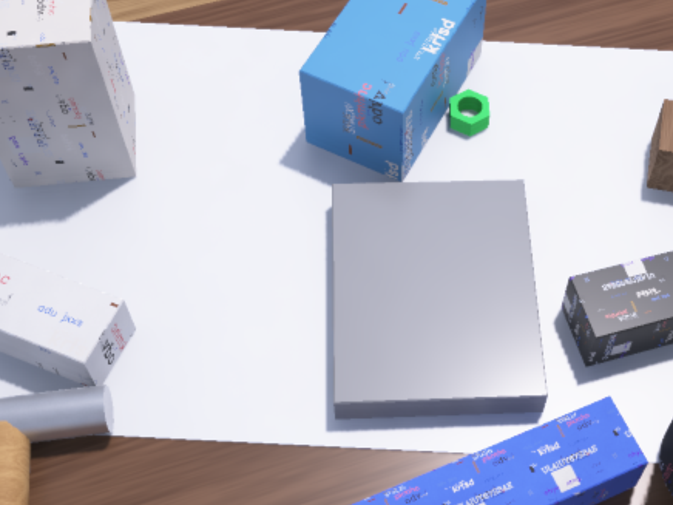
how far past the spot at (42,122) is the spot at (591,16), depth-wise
about 0.114 m
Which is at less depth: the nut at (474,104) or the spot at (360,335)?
the spot at (360,335)
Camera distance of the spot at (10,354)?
about 0.678 m
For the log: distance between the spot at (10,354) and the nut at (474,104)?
about 0.332 m
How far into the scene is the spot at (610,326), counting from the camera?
about 0.631 m
